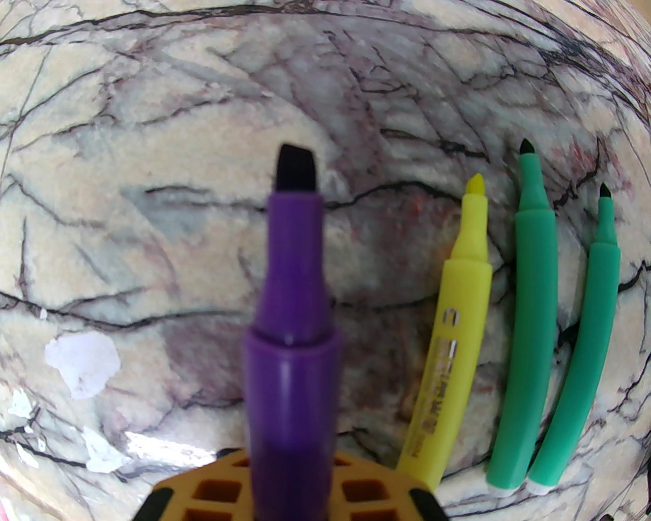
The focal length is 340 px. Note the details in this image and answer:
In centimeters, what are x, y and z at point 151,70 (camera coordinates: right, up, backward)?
(-5.1, 7.0, -10.1)

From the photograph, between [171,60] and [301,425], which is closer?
[301,425]

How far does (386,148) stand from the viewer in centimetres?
9.6

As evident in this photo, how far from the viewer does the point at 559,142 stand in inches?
3.70

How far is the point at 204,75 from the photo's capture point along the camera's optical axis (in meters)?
0.100

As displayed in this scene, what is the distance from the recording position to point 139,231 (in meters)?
0.098

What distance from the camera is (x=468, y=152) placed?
0.313 feet

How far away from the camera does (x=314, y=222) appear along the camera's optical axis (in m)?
0.050

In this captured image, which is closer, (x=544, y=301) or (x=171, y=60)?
(x=544, y=301)

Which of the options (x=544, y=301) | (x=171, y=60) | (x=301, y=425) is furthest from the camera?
(x=171, y=60)

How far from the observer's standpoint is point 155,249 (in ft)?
0.321

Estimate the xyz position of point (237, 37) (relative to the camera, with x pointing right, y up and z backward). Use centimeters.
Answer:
(-2.0, 8.1, -10.0)

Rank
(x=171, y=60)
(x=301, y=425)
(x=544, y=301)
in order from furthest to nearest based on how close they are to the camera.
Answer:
(x=171, y=60) → (x=544, y=301) → (x=301, y=425)

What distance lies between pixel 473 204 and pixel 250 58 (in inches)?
3.36

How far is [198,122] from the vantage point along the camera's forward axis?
0.099 m

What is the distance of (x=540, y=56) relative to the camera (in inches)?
3.77

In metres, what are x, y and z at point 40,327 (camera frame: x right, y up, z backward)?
(-0.094, -0.024, -0.099)

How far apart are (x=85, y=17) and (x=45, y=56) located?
28mm

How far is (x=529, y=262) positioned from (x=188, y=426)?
0.382 ft

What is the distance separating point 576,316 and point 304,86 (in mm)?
128

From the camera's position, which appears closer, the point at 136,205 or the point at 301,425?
the point at 301,425

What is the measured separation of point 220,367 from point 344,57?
0.107 metres

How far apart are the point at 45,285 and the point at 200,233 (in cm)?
6.6
